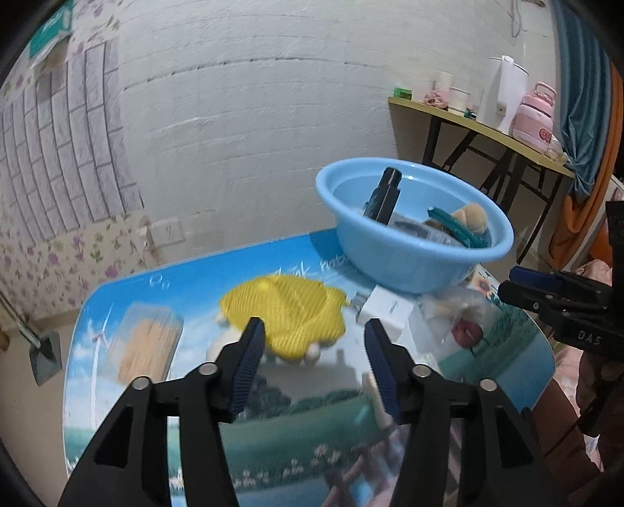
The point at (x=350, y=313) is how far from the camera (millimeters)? Approximately 241 millimeters.
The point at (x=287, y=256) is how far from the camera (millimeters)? Approximately 308 millimeters.
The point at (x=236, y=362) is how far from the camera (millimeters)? Approximately 77 millimeters.
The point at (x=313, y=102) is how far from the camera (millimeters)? Approximately 641 millimeters.
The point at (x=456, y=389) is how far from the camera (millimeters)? Approximately 64 millimeters.
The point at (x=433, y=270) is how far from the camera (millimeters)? Approximately 209 millimeters.
